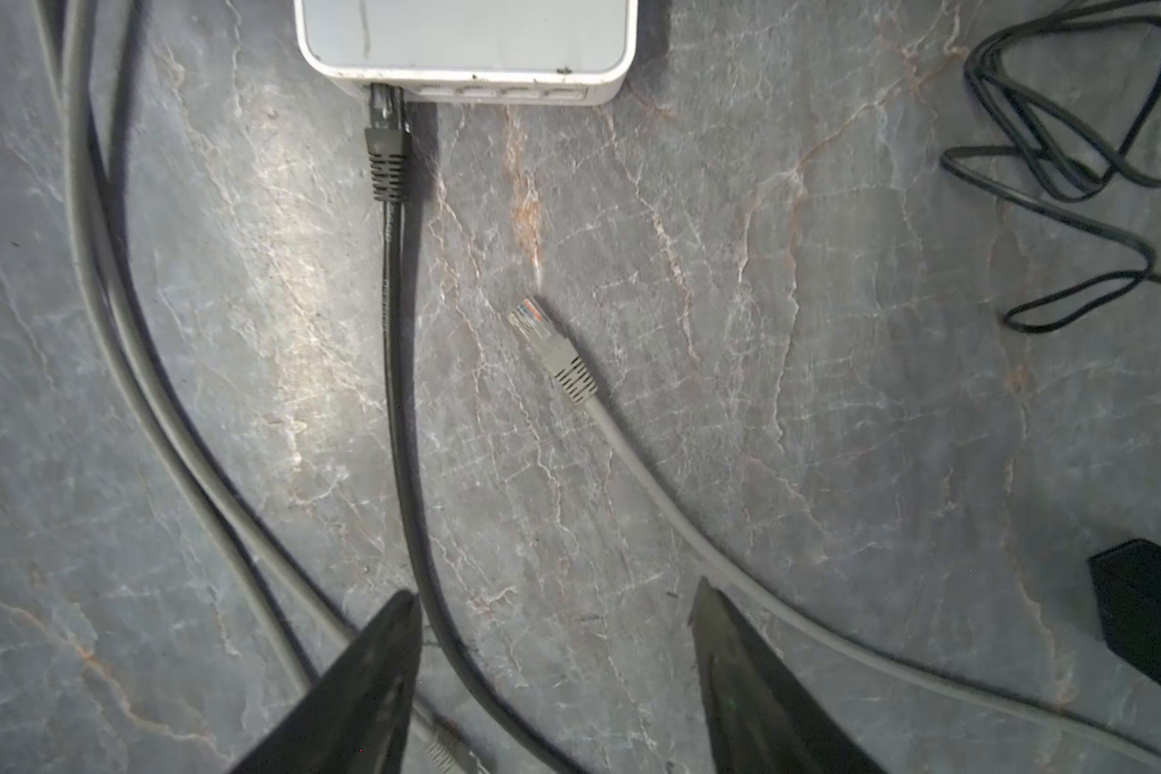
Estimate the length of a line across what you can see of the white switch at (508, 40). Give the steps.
Actual size ≈ 10.4 cm
Edges: (297, 40), (636, 40)
Apparent size = 636 − 297 = 339 px
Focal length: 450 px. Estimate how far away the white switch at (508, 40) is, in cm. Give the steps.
Depth = focal length × actual size / apparent size = 450 × 10.4 / 339 = 13.8 cm
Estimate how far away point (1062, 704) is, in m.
0.220
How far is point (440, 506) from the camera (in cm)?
19.2
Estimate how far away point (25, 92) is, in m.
0.157
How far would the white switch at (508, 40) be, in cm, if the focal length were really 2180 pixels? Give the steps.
Depth = focal length × actual size / apparent size = 2180 × 10.4 / 339 = 66.9 cm
